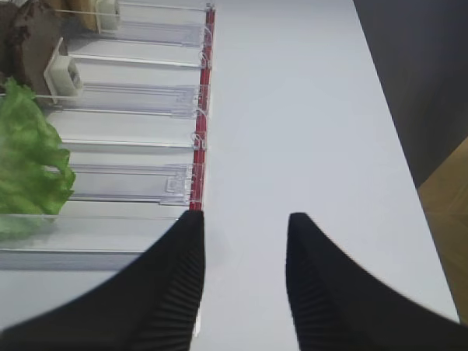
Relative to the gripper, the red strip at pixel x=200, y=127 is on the left.
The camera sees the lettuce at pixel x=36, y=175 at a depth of 27 centimeters.
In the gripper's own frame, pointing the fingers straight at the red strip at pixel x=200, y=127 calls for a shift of 5 centimeters to the left and 5 centimeters down.
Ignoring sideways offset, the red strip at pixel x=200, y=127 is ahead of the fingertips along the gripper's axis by 25 centimeters.
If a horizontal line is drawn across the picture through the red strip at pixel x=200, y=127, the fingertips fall below it.
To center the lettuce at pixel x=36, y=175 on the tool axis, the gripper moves 15 centimeters to the left and 4 centimeters down.
